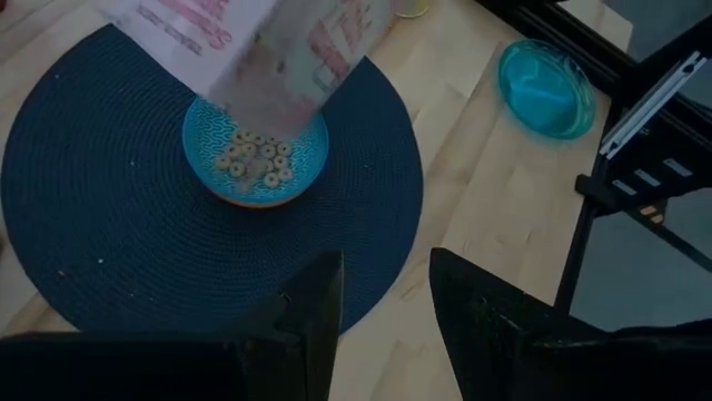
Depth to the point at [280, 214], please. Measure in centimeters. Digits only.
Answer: 35.0
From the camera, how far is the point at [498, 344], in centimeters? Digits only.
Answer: 6.7
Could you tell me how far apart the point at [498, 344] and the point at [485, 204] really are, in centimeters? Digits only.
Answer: 37.8
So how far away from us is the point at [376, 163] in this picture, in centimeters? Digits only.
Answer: 39.5
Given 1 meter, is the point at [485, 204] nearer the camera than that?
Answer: yes
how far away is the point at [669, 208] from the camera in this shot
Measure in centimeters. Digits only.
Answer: 178.8
